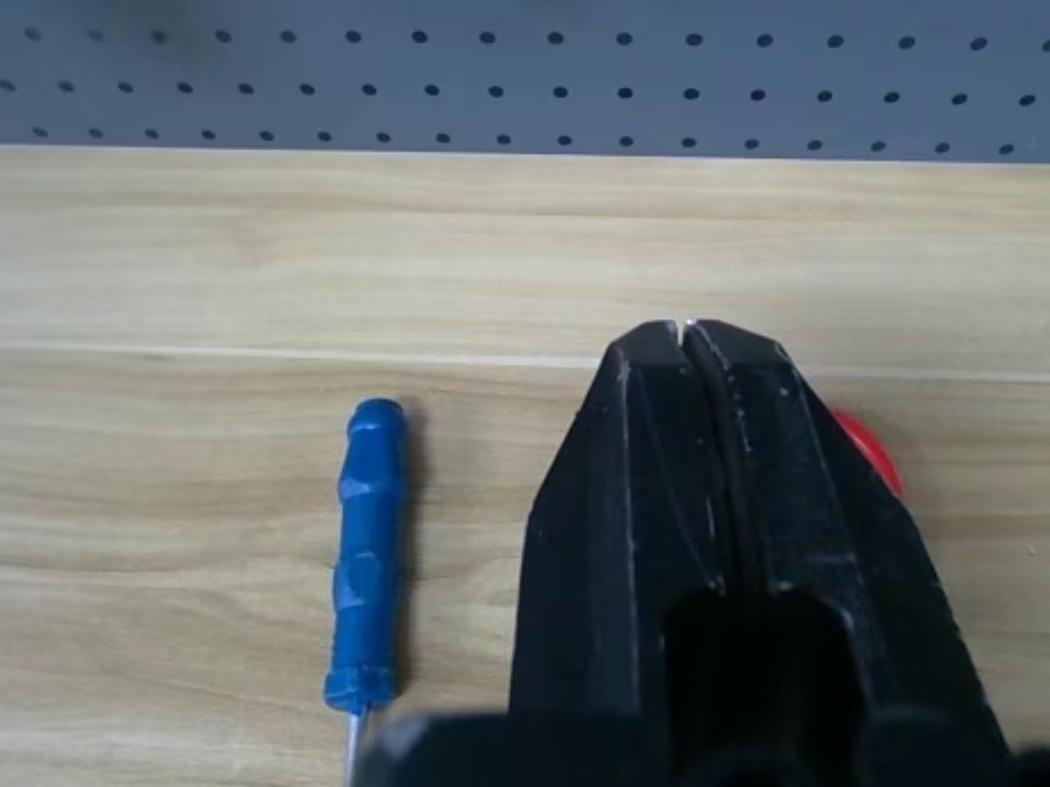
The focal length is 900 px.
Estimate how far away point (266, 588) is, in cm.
24.5
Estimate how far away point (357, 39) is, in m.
0.31
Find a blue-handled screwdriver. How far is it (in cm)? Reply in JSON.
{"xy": [366, 552], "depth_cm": 23.3}
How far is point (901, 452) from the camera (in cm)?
26.3
